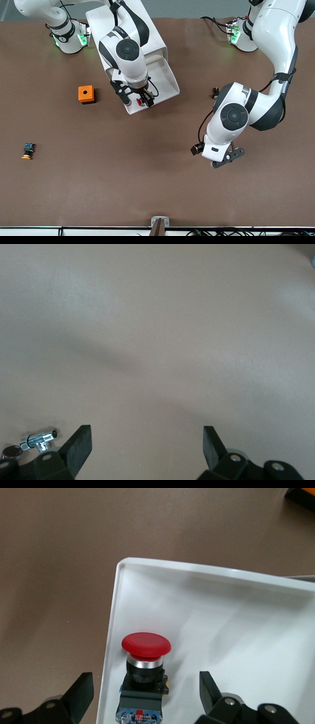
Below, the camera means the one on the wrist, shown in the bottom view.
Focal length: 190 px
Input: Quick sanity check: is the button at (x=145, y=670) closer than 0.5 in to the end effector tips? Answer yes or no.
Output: No.
